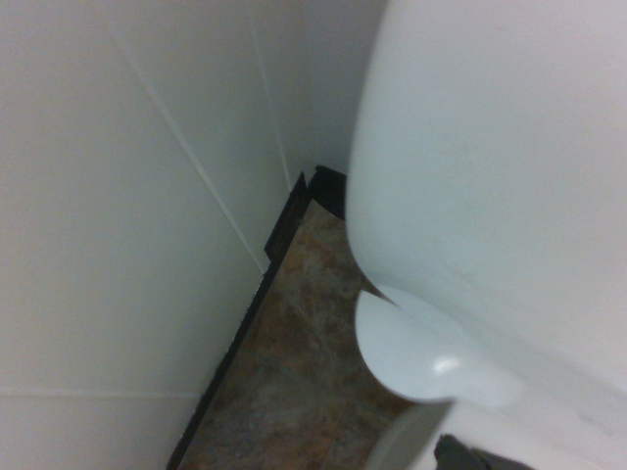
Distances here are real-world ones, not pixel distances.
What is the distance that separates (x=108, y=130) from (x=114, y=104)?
1.6cm

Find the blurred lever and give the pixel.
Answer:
(421, 357)

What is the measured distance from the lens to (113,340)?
18.27 inches

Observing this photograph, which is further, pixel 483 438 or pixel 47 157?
pixel 483 438

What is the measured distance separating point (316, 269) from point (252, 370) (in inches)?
7.05

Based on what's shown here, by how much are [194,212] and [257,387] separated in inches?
16.79

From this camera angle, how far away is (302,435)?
2.779 ft

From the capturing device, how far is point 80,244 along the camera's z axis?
1.225 ft

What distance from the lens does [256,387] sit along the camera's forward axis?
867 millimetres

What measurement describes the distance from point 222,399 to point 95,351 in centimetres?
44.4

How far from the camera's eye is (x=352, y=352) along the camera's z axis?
2.880ft

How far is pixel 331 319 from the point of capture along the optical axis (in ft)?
2.927

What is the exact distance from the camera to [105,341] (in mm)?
453

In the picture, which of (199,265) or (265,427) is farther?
(265,427)

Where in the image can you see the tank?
(490, 147)

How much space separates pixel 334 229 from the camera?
3.058 ft

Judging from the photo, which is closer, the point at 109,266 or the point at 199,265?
the point at 109,266

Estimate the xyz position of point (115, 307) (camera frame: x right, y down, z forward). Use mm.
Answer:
(-148, 54, 447)

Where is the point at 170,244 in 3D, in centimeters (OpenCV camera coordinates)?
(-11.8, 0.7, 49.4)
